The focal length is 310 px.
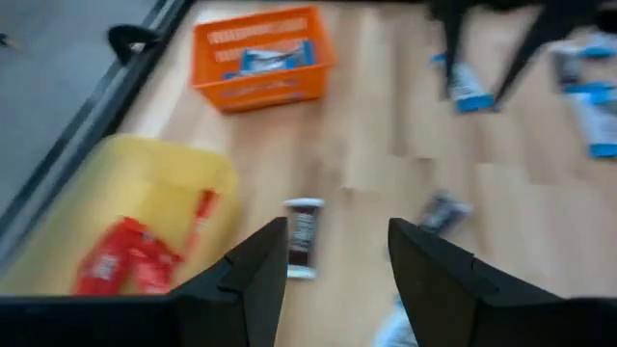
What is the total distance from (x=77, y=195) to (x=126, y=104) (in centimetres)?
16.0

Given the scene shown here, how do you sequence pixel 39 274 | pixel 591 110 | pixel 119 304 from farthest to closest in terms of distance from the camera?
1. pixel 591 110
2. pixel 39 274
3. pixel 119 304

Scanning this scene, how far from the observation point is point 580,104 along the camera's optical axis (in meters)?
0.333

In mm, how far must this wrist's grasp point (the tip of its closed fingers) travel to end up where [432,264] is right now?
39

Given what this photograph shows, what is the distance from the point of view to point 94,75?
5.650 ft

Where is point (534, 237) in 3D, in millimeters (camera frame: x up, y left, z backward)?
(-54, -196, -271)

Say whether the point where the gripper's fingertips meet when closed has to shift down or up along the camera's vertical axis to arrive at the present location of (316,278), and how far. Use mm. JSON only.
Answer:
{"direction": "down", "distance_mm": 68}

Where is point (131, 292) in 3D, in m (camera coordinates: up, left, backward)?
(-0.099, 0.154, -0.265)

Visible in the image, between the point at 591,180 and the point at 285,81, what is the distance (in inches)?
12.45

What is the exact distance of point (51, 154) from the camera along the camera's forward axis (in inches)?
57.37

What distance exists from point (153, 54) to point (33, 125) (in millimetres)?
1653

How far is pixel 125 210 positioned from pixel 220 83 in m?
0.156

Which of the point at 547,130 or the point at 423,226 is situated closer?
the point at 423,226

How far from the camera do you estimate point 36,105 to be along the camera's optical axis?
5.359 feet

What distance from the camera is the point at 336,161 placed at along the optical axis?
0.326 m

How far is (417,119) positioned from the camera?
347 millimetres

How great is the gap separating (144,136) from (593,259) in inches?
17.99

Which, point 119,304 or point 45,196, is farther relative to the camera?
point 45,196

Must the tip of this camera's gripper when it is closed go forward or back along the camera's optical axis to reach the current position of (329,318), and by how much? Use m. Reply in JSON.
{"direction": "forward", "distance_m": 0.140}

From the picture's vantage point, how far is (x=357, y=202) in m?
0.300

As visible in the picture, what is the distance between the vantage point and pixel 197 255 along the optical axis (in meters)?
0.222

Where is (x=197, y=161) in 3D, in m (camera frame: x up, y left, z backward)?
(0.013, 0.100, -0.273)

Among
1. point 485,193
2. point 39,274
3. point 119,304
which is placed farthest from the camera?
point 485,193

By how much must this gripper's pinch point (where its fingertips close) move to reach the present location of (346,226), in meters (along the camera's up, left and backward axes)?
(-0.027, -0.022, -0.179)

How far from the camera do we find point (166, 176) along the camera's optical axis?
1.023ft

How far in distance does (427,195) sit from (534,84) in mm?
207

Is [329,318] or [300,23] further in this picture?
[300,23]
